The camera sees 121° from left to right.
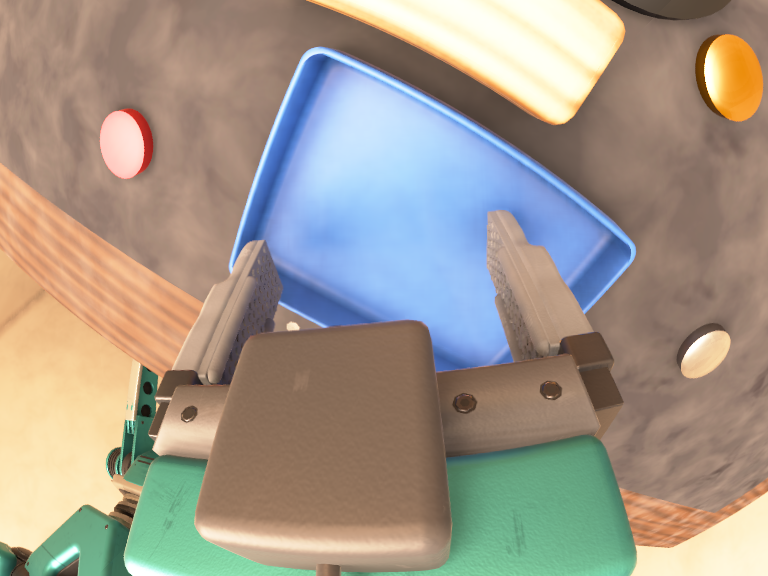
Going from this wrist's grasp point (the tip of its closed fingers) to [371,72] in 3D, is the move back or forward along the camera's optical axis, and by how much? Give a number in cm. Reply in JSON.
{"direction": "back", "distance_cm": 4.3}

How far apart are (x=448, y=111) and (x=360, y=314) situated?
0.389 ft

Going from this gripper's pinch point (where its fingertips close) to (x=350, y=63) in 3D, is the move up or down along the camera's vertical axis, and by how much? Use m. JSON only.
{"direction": "up", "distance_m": 0.065}

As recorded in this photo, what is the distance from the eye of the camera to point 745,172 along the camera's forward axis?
0.383ft

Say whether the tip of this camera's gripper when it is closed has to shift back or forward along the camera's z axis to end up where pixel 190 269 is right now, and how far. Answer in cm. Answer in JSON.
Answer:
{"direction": "forward", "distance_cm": 5.6}

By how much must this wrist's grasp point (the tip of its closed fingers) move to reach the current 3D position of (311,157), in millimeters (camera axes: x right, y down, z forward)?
(-31, -44, 2)

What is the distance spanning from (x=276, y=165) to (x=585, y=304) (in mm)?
157

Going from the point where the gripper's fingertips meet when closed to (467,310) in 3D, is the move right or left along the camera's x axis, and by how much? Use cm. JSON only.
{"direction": "right", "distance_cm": 4.7}

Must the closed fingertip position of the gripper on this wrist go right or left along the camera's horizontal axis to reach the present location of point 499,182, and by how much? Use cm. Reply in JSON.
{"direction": "right", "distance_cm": 5.4}

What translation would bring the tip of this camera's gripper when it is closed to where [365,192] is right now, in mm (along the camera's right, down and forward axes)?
(-6, -28, 7)

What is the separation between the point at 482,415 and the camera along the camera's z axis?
64mm

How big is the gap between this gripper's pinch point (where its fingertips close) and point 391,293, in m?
0.041

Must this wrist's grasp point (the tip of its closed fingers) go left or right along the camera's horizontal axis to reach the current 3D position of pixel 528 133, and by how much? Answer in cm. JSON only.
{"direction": "right", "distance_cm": 6.5}

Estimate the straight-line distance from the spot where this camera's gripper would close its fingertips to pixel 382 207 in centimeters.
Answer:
2.4

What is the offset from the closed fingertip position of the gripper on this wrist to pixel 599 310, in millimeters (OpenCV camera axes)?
(123, 29, 21)

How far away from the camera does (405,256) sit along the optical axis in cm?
18.0

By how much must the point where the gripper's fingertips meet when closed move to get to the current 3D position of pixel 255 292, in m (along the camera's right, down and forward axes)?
(-0.048, 0.018, -0.020)

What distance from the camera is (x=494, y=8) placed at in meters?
0.085

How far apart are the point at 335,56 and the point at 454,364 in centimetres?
17.0

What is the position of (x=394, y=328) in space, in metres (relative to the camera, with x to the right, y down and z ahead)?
(0.002, 0.006, 0.055)
